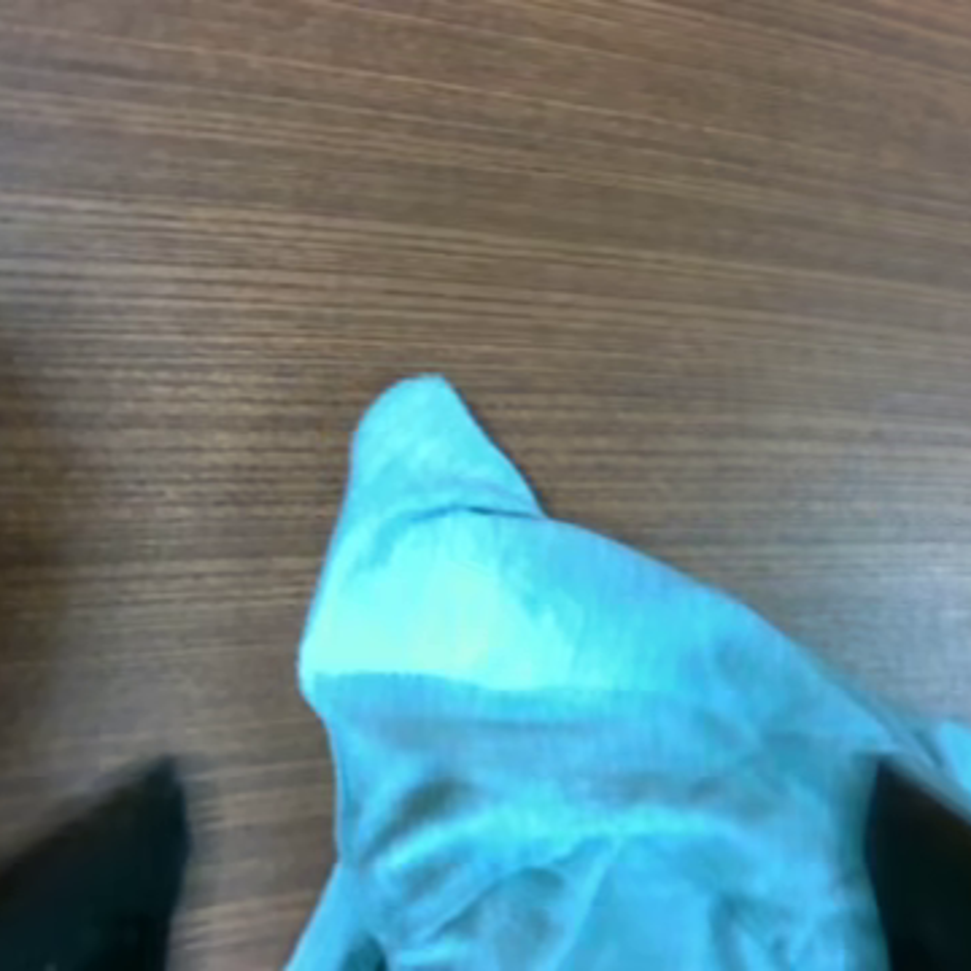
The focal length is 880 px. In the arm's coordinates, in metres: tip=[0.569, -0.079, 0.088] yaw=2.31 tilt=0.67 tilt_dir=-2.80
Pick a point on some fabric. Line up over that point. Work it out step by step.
Fabric: pixel (605, 751)
Going straight down, the gripper lands at: (408, 719)
Offset right in the picture ~ 0.041 m
Offset up in the picture ~ -0.007 m
Picture right, in the arm's axes = (cos(yaw), sin(yaw)) = (cos(2.31), sin(2.31)) = (-0.674, 0.739)
Picture up, in the arm's axes = (-sin(yaw), cos(yaw)) = (-0.739, -0.674)
Move = offset right * picture right + offset up * picture up = 0.041 * (-0.674, 0.739) + (-0.007) * (-0.739, -0.674) = (-0.022, 0.035) m
Goal = tip + move = (0.569, -0.079) + (-0.022, 0.035) = (0.547, -0.044) m
Length of the move = sqrt((-0.022)**2 + 0.035**2) = 0.041 m
Lined up already (within 0.02 m)? 0.041 >= 0.02, so no
